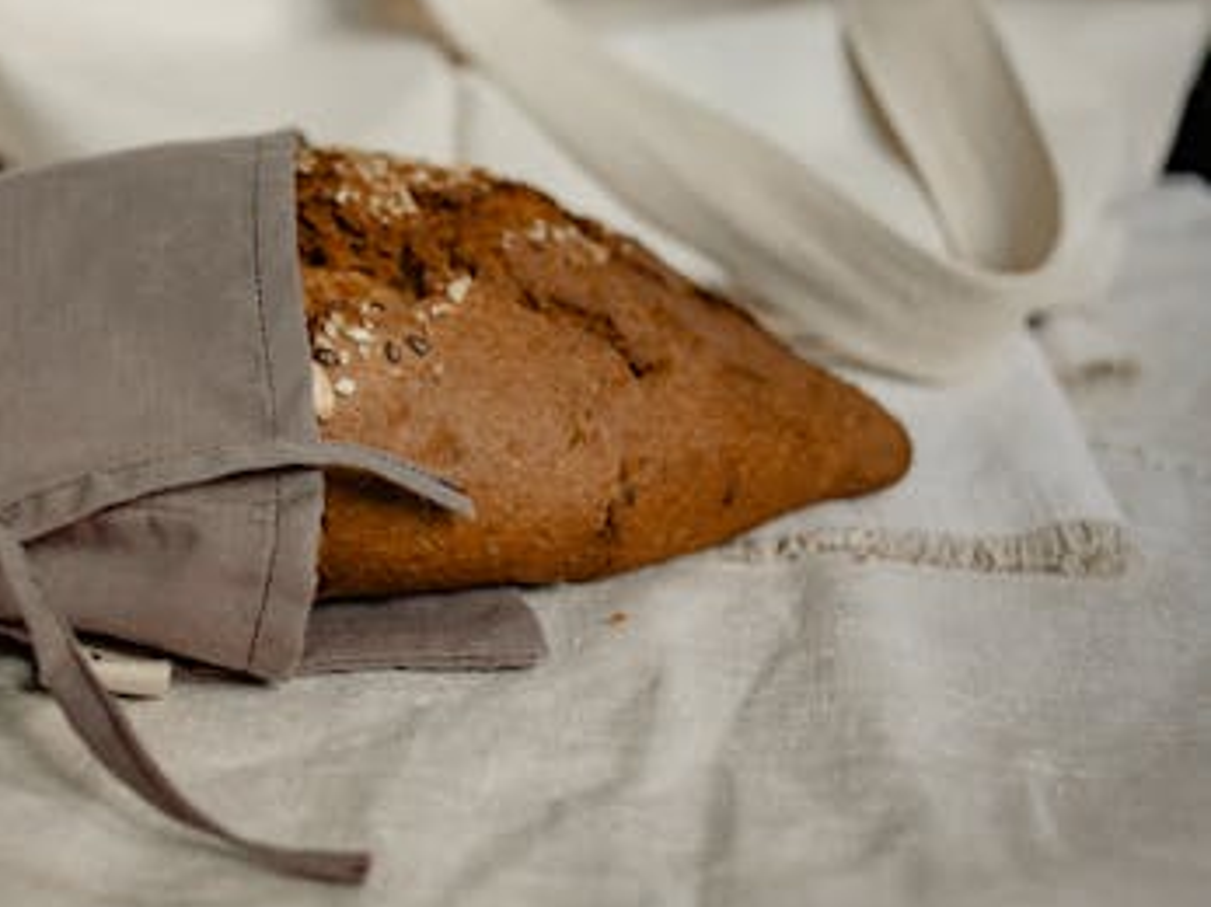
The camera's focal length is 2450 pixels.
Is the loaf of bread less than 300 millimetres out from the lens?
[1] No
[2] Yes
1
Range to the tote bag handle?
[1] 1842 millimetres
[2] 1143 millimetres
[3] 2967 millimetres
[4] 710 millimetres
4
Which has more distance from the camera: the spot at pixel (500, 123) or the spot at pixel (636, 675)?
[1] the spot at pixel (500, 123)
[2] the spot at pixel (636, 675)
1
Distance from the spot at pixel (1087, 12) to the tote bag handle near (759, 176)?
[1] 54 millimetres
[2] 160 millimetres
[3] 111 millimetres
[4] 77 millimetres
2
What depth does the camera see the spot at pixel (183, 308) at?
[1] 564 millimetres
[2] 169 millimetres
[3] 308 millimetres
1
what is distance of the spot at pixel (1087, 12) to the camera
[1] 557 millimetres
[2] 795 millimetres
[3] 391 millimetres
2
